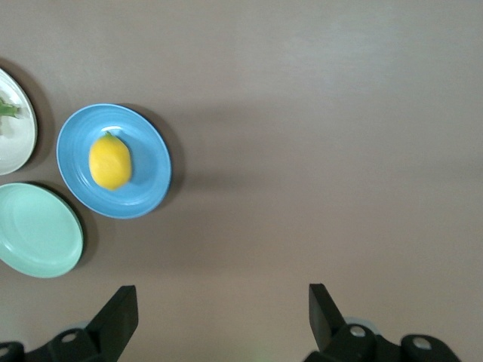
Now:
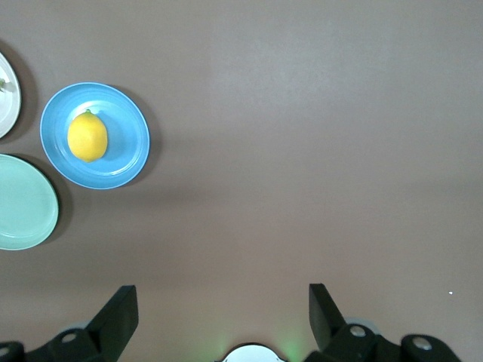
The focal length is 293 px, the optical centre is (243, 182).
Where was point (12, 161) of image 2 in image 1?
[35, 190]
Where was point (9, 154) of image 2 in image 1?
[32, 182]
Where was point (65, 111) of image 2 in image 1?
[82, 135]
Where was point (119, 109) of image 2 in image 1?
[137, 131]
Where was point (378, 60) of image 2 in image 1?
[460, 51]
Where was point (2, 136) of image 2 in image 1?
[23, 164]
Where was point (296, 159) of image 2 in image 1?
[346, 181]
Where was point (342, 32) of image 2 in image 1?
[408, 17]
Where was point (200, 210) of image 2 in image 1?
[232, 239]
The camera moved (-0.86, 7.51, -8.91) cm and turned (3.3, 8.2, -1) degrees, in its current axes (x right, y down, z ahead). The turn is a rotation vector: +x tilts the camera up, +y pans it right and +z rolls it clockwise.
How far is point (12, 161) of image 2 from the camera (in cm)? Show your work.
In image 1: (35, 190)
Lens distortion: small
With the camera's turn undone = (35, 190) rotated by (-3.3, -8.2, 1) degrees = (-37, 205)
Parallax in x = -37 - 12 = -49 px
Pixels from centre = -37 - 243 = -280 px
Depth = (focal length * move right - pixels from centre * move ahead) / parallax = (293 * (-0.86) - (-280) * (-8.91)) / (-49) = (-251.98 - 2494.8) / (-49) = -2746.78 / (-49) = 56.1 cm
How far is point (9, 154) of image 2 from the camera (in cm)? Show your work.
In image 1: (32, 182)
Lens distortion: small
With the camera's turn undone = (32, 182) rotated by (-3.3, -8.2, 1) degrees = (-40, 195)
Parallax in x = -40 - 9 = -49 px
Pixels from centre = -40 - 243 = -283 px
Depth = (focal length * move right - pixels from centre * move ahead) / parallax = (293 * (-0.86) - (-283) * (-8.91)) / (-49) = (-251.98 - 2521.53) / (-49) = -2773.51 / (-49) = 56.6 cm
